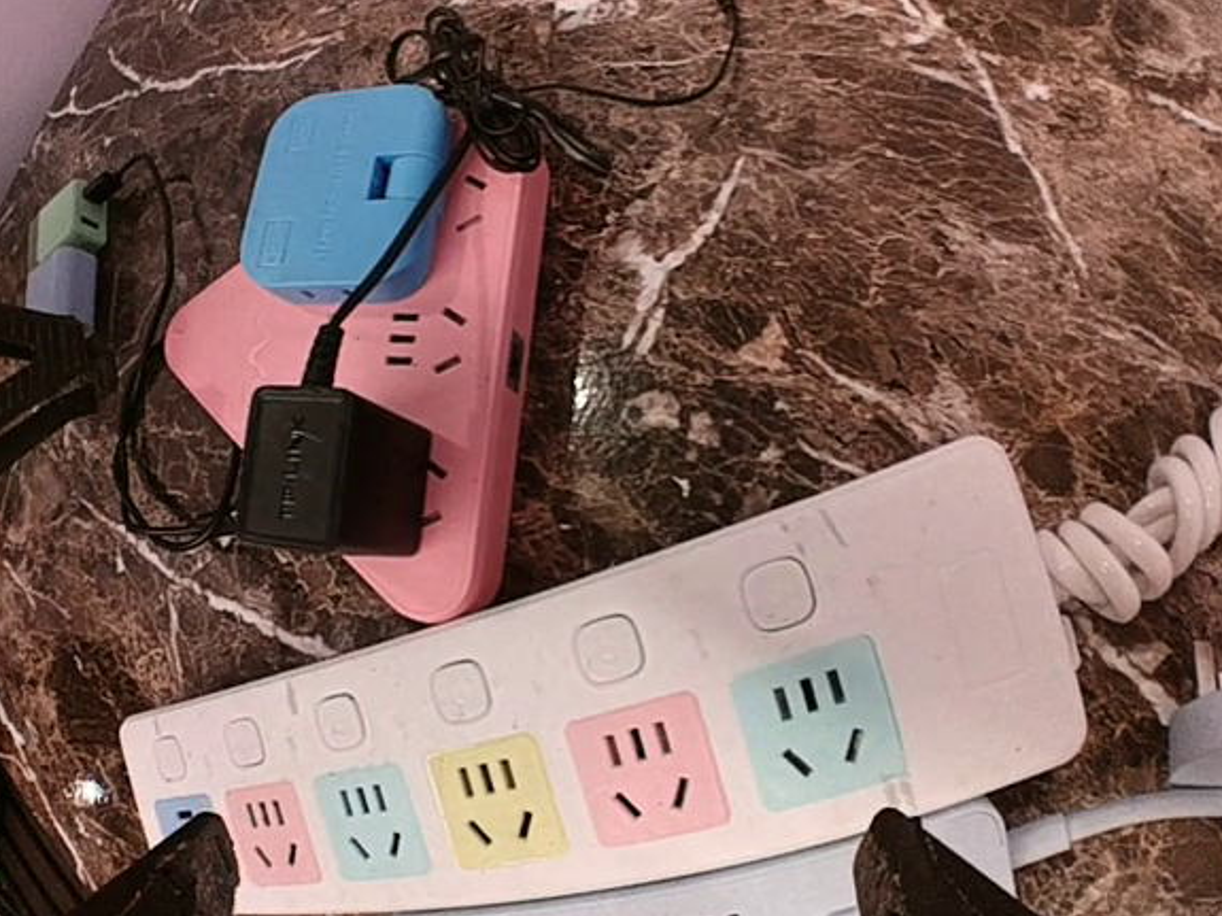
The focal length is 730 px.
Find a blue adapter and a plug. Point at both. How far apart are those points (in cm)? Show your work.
Blue adapter: at (353, 158), depth ≈ 18.5 cm
Plug: at (334, 466), depth ≈ 14.5 cm
Offset in the image plane ≈ 8.9 cm
Depth offset = 18.5 - 14.5 = 4.0 cm
Distance = √(offset in the image plane² + depth offset²) = √(8.9² + 4.0²) = 9.8 cm
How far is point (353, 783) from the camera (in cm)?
19.3
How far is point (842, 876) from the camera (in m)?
0.144
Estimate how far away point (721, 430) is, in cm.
19.5
